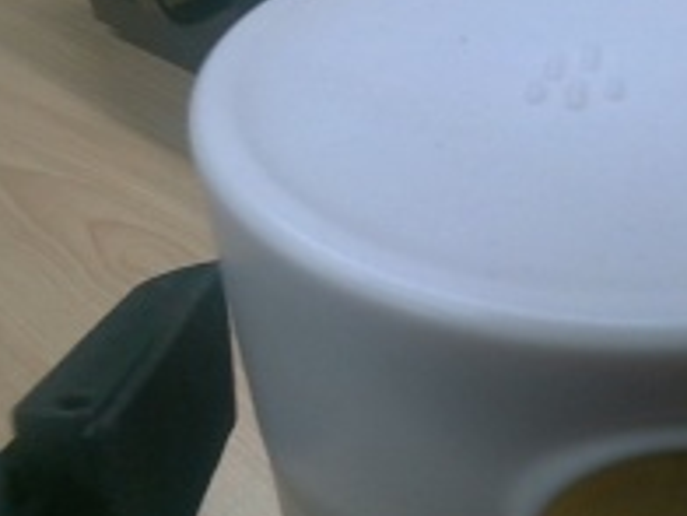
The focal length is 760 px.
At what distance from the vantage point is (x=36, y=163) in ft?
0.953

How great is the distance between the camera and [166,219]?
259mm

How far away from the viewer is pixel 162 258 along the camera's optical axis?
244 millimetres

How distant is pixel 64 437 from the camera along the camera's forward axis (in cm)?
6.5

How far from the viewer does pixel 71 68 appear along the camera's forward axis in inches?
13.57

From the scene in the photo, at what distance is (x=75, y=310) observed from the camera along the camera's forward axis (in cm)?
22.9

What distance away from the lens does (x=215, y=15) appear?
27.8cm

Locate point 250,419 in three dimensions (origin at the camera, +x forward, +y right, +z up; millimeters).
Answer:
(195, -23, -41)

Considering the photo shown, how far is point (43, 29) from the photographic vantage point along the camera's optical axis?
377 mm

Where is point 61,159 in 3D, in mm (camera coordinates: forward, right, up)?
(291, -102, 36)

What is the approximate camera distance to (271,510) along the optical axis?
17.6cm

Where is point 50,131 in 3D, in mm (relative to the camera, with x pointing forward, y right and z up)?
(305, -112, 49)
